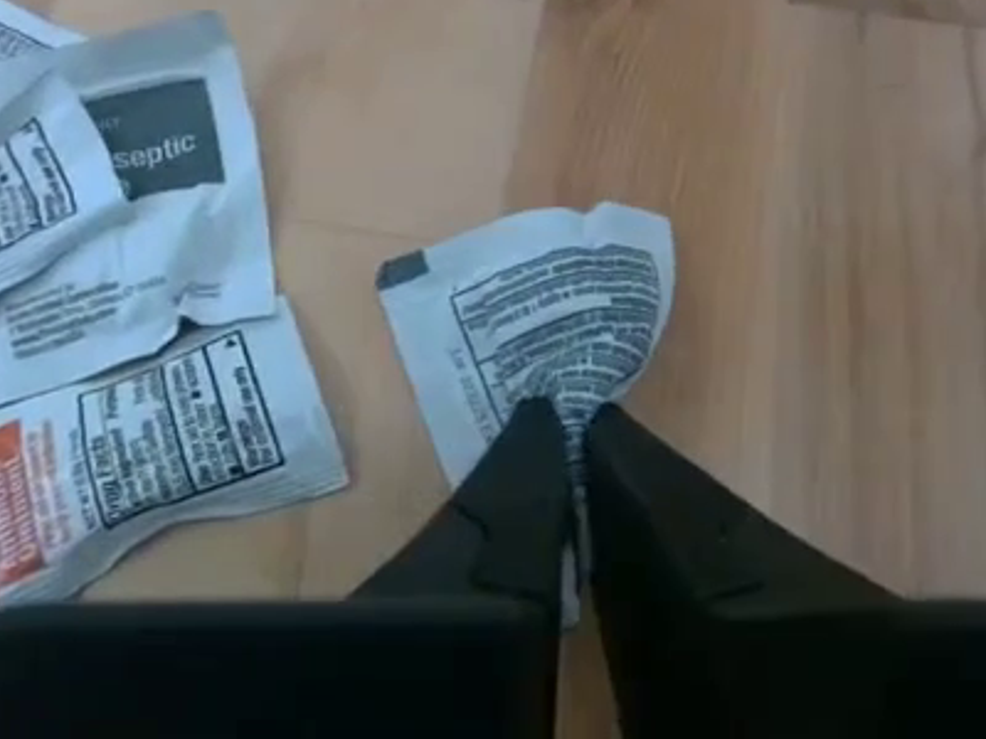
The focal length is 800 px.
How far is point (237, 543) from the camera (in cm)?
10.2
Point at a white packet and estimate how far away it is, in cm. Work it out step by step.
Pixel: (8, 503)
Endpoints: (42, 395), (113, 563)
Span in the image = √((113 - 42)² + (563 - 395)²) = 182 px
Actual span ≈ 2.4 cm
Distance from the camera = focal length · actual span / span in the image = 800 · 2.4 / 182 = 10.5 cm
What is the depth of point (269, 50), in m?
0.13
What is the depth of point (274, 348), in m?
0.11
